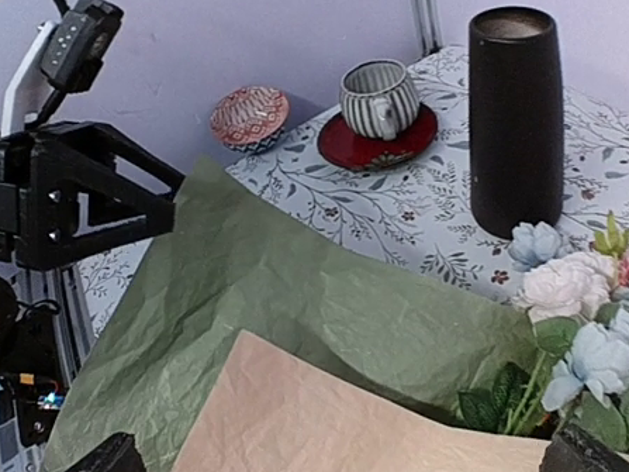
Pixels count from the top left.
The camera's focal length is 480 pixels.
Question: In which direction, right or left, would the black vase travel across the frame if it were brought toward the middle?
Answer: left

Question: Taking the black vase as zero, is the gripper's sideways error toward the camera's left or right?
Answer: left

